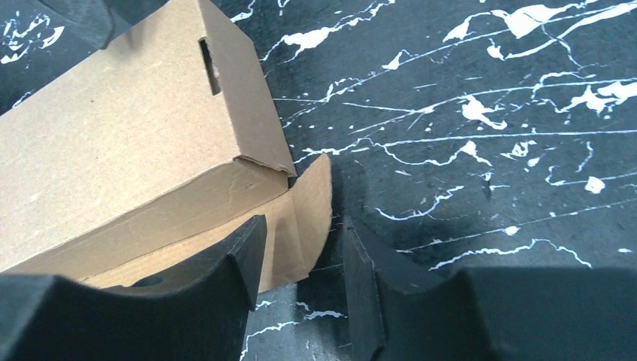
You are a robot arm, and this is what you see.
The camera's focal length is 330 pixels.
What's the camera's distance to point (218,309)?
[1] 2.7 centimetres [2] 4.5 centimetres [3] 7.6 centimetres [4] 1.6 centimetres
3
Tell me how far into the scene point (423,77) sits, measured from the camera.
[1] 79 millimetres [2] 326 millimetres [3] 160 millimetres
3
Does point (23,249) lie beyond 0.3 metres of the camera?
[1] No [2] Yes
1
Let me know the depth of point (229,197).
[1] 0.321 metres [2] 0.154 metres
2
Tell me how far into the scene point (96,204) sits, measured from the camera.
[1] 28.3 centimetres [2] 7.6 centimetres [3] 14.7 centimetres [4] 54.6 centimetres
3
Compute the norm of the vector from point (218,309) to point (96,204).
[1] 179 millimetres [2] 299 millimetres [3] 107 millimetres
3
